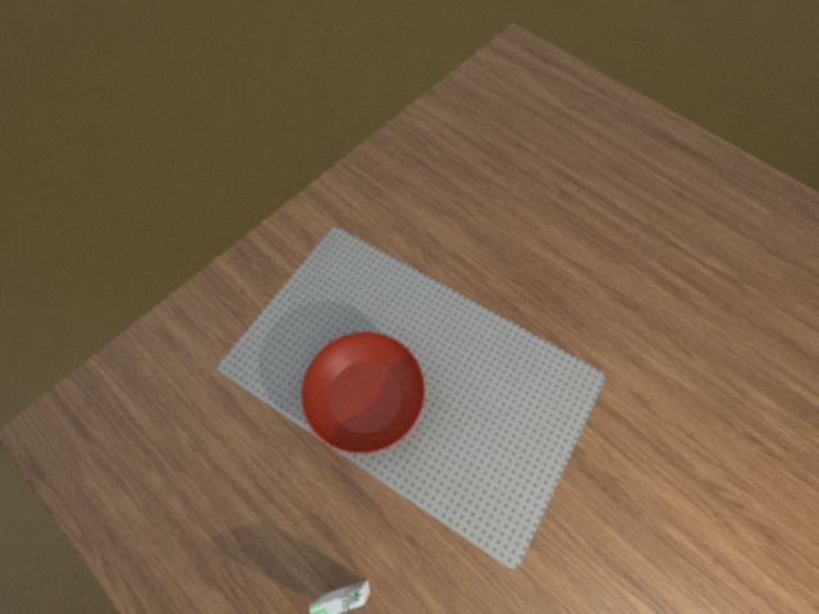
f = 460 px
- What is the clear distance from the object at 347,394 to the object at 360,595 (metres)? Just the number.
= 0.109
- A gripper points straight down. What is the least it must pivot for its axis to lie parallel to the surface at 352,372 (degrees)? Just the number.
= 89
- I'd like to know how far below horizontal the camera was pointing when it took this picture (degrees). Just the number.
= 65
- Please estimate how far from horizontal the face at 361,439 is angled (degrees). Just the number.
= 42
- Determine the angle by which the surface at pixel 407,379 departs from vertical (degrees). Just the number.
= 46
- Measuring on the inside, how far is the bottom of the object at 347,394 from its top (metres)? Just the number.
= 0.030
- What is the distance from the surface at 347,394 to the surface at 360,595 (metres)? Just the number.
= 0.189
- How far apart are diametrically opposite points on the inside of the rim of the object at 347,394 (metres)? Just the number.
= 0.124
